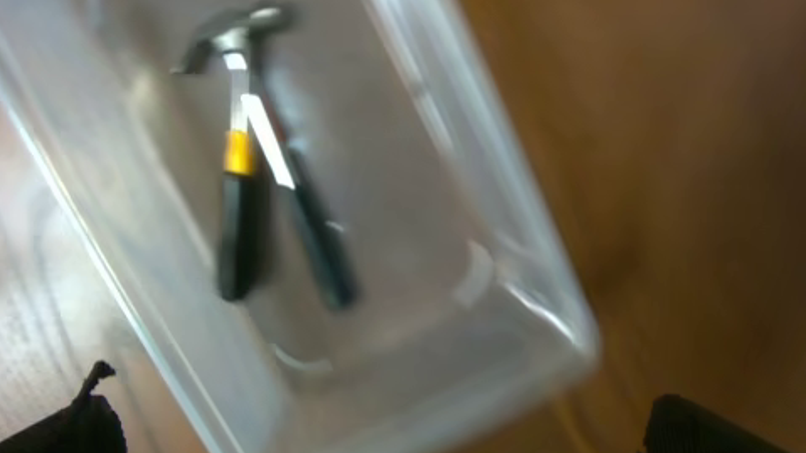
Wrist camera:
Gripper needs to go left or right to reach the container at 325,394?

Left.

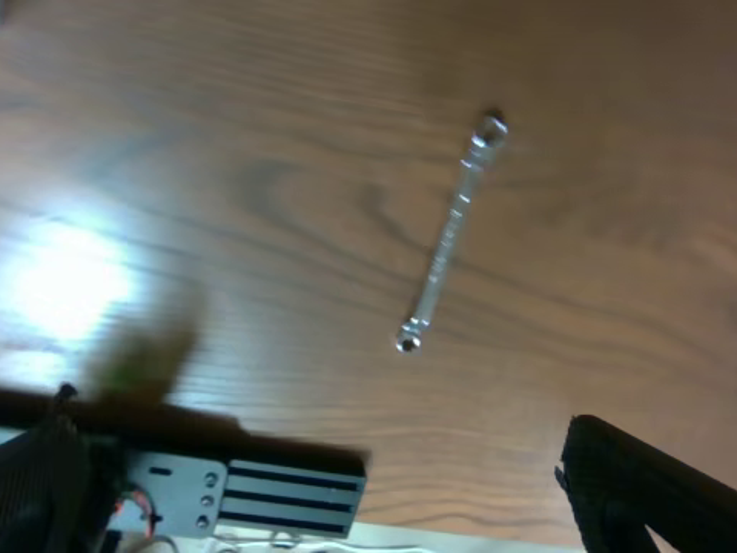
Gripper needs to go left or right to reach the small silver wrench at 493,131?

Right.

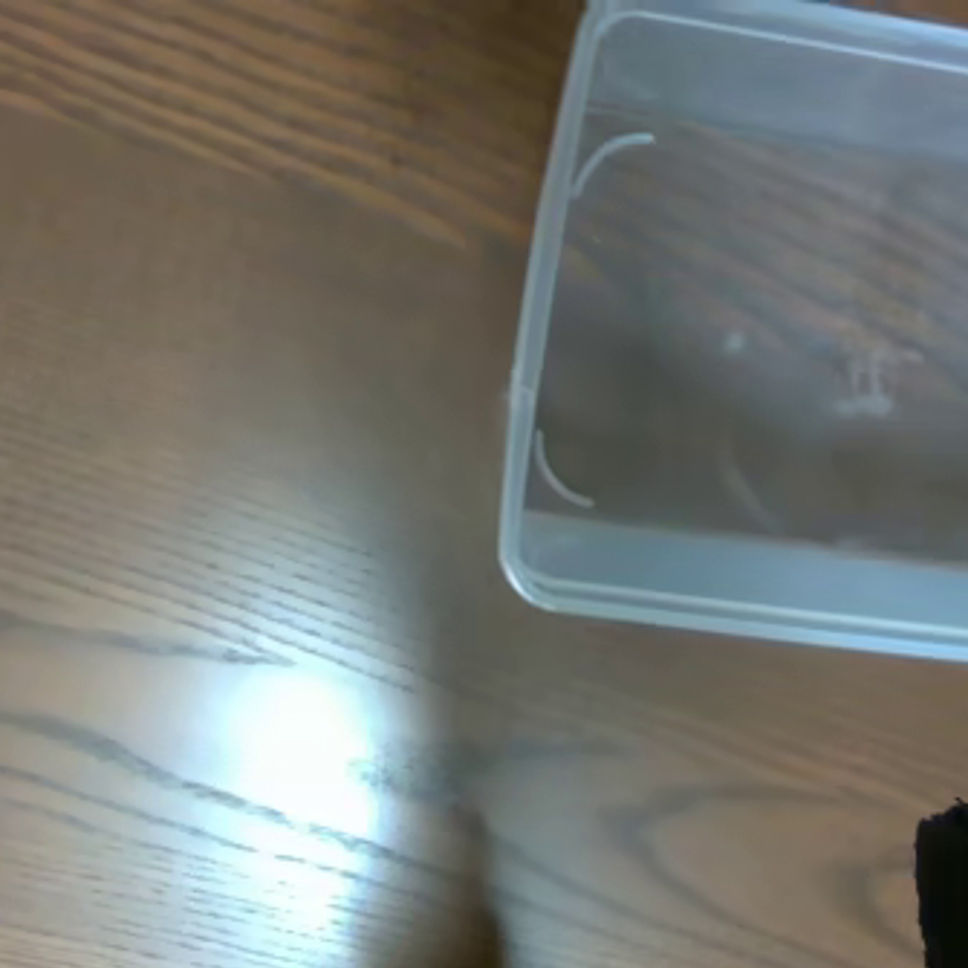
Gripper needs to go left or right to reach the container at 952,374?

Right.

